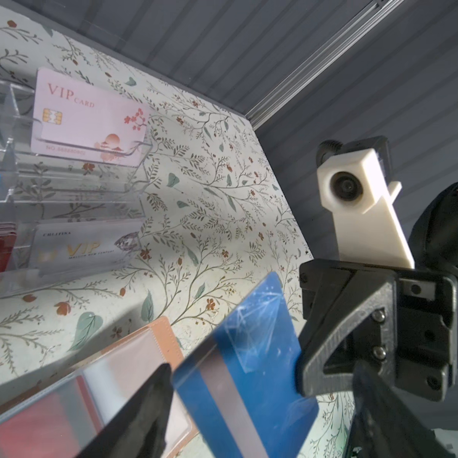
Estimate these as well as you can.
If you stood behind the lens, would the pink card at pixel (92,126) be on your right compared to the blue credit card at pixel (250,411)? No
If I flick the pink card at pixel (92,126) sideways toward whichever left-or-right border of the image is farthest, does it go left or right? Right
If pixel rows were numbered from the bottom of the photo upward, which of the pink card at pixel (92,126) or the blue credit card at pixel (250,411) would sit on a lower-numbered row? The blue credit card
